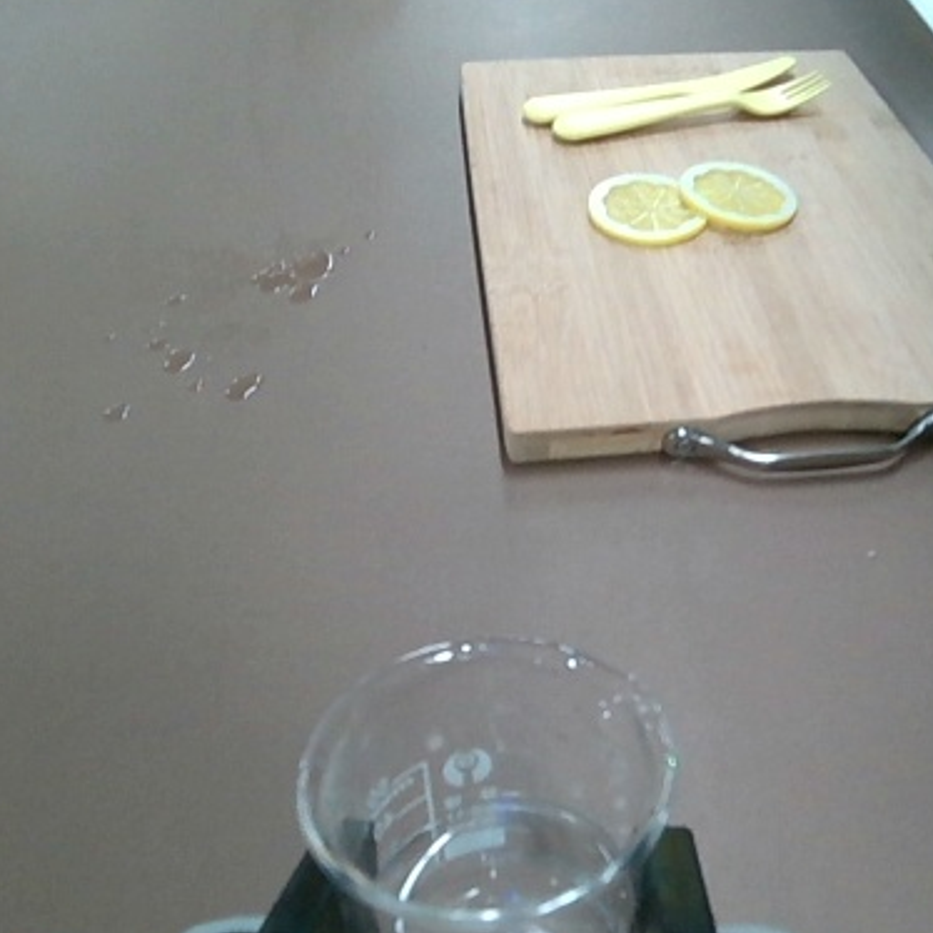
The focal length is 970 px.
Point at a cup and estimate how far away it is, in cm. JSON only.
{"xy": [482, 787], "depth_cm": 16.6}
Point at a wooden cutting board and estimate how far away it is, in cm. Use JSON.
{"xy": [859, 318], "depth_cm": 40.7}
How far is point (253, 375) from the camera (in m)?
0.401
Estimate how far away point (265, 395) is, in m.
0.393
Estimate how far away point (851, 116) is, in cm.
53.3
